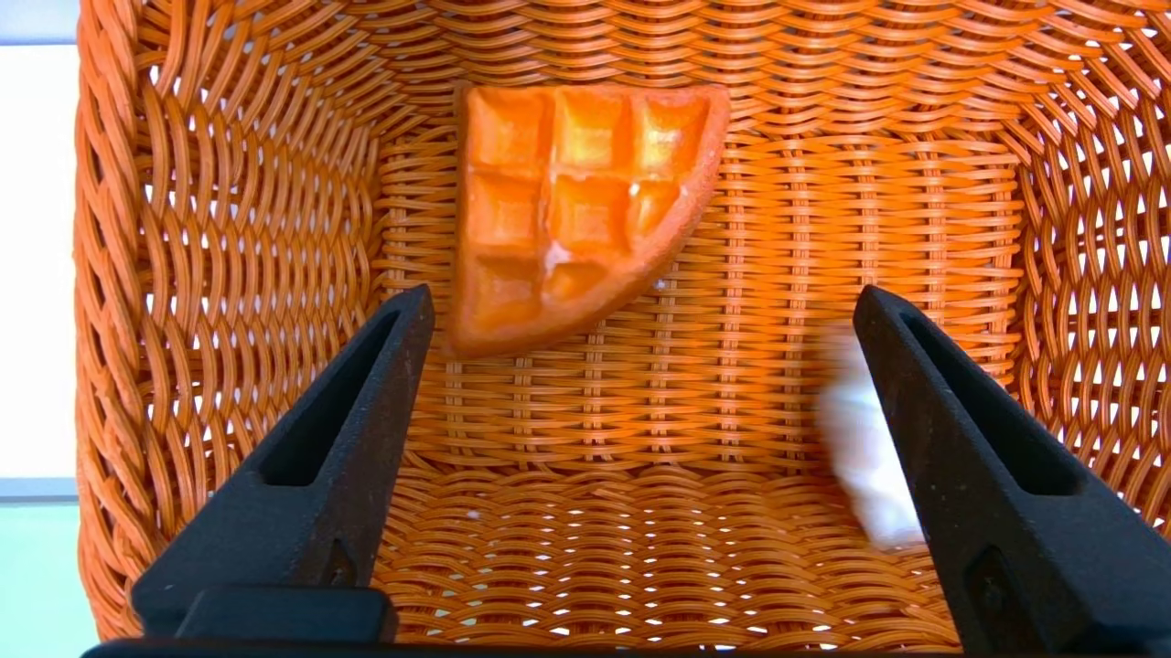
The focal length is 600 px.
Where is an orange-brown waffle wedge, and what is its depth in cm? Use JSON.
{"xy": [572, 209], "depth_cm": 17.0}
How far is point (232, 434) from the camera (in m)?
0.155
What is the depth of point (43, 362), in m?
0.223
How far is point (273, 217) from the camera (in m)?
0.168
